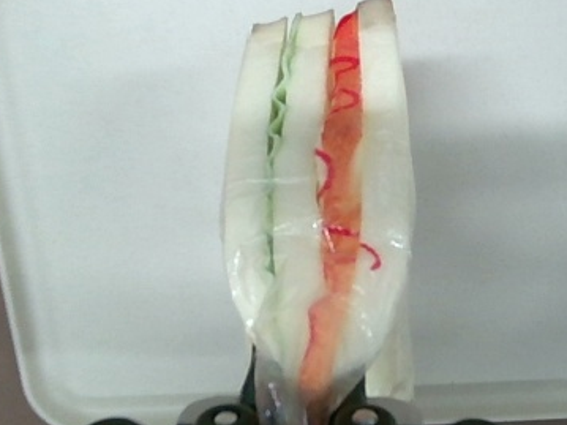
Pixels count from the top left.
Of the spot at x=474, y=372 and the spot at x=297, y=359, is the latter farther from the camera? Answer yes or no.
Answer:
No.
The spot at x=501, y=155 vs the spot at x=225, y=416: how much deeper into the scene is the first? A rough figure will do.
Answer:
0.18 m.
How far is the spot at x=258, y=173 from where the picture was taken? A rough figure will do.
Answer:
0.17 m.
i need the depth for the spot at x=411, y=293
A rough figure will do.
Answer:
0.33 m.
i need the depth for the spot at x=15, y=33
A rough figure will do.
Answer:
0.32 m.
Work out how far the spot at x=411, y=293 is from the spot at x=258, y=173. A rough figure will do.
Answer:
0.19 m.
